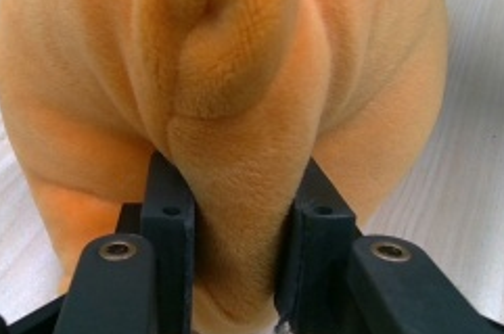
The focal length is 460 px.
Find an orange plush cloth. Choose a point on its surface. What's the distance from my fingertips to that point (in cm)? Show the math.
Where the fingertips would meet: pixel (226, 188), depth ≈ 11.4 cm
Orange plush cloth: pixel (220, 36), depth ≈ 6.5 cm
Ahead = object depth − fingertip depth = 6.5 − 11.4 = -4.9 cm
Right of the fingertips ≈ -0.5 cm
Down from the fingertips ≈ -2.5 cm
Straight-line distance = √(ahead² + right² + down²) = √((-4.9)² + (-0.5)² + (-2.5)²) = 5.5 cm
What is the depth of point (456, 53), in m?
0.243
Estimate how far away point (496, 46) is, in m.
0.248
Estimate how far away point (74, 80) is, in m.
0.087
